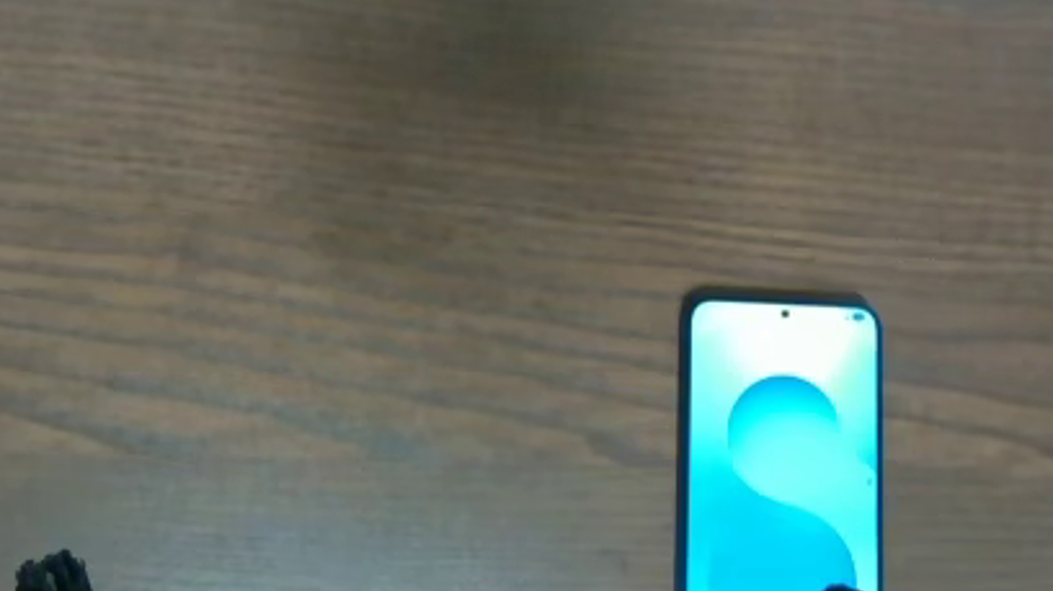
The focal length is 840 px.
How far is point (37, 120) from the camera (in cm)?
29.4
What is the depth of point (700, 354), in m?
0.304
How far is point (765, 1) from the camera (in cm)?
32.7
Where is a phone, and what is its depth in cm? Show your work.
Location: (780, 349)
Endpoints: (679, 514), (878, 518)
Span in the image = sqrt((878 - 679)**2 + (518 - 514)**2) = 199 px
Actual span ~ 7.4 cm
Depth = focal length * actual span / span in the image = 840 * 7.4 / 199 = 31.2 cm
